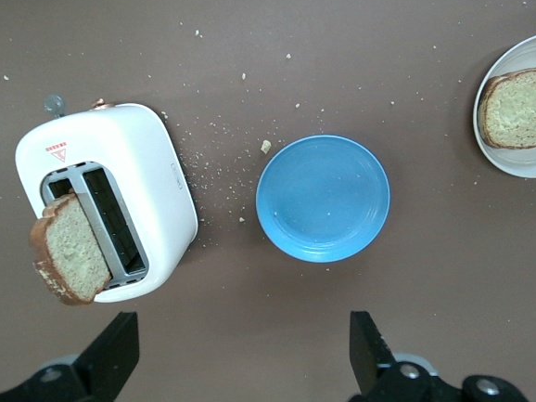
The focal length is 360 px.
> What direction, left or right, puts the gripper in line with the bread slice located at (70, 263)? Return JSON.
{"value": "left"}
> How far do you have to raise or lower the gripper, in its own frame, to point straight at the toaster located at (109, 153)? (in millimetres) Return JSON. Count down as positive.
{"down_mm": -74}
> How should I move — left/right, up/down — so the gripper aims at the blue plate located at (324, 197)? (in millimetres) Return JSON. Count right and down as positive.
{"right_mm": 95, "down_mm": -7}
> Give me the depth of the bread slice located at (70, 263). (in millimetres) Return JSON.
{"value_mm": 360}
